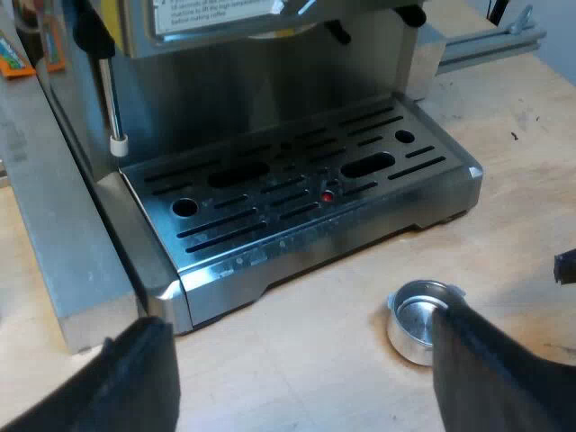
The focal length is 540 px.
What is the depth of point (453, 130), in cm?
62.5
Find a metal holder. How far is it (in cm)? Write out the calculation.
Location: (417, 318)
Edges: (398, 352), (436, 281)
Apparent size = sqrt((436 - 398)**2 + (352 - 281)**2) = 81 px
Actual size ~ 6.3 cm
Depth = focal length * actual size / apparent size = 540 * 6.3 / 81 = 42.0 cm
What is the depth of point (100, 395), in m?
0.083
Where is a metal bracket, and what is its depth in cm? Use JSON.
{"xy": [490, 45], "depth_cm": 71.1}
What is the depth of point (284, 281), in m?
0.459
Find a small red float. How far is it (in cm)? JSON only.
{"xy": [328, 194], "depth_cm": 45.7}
